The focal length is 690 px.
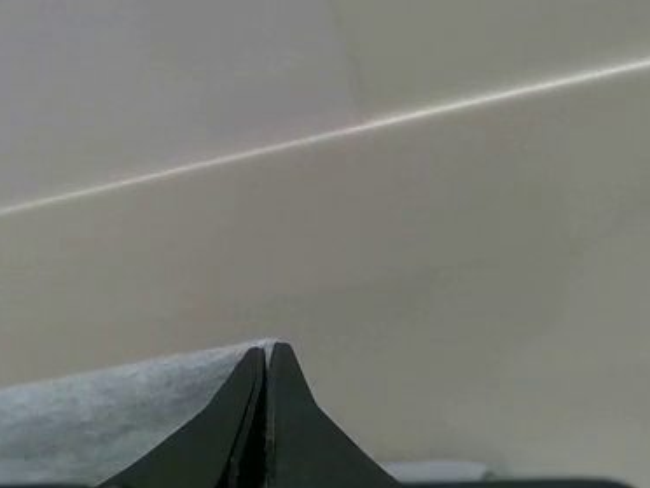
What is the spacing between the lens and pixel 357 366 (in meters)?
0.63

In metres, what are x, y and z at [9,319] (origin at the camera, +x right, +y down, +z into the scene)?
(-0.359, 0.085, 0.760)

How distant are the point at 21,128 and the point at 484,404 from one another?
0.49 meters

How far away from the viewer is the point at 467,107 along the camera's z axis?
0.48 metres

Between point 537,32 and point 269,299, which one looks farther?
point 269,299

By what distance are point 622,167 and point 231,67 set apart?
290 mm

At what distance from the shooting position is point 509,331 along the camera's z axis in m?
0.56

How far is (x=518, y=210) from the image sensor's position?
507 millimetres

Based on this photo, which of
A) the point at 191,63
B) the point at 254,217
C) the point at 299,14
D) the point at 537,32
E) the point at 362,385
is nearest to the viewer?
the point at 537,32

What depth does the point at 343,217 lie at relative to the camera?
55.5 cm

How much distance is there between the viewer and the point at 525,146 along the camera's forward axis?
482 millimetres

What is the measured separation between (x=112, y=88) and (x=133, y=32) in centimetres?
5.6

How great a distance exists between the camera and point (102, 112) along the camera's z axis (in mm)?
588

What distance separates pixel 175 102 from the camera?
561 millimetres

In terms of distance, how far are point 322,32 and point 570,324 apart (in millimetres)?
292

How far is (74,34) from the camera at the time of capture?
0.56 metres

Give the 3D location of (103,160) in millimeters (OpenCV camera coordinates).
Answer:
(-199, -75, 613)

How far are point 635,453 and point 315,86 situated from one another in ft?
1.36

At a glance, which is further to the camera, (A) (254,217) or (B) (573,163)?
(A) (254,217)

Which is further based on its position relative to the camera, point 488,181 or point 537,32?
point 488,181

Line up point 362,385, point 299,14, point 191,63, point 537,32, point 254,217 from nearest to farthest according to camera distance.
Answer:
point 537,32, point 299,14, point 191,63, point 254,217, point 362,385

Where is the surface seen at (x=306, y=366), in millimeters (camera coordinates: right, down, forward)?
(-18, 117, 653)

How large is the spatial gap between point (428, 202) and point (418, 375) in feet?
0.57
